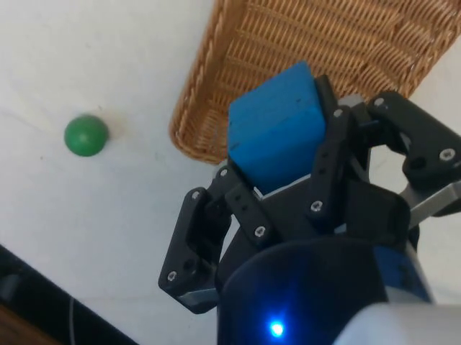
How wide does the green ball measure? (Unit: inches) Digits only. 1.9
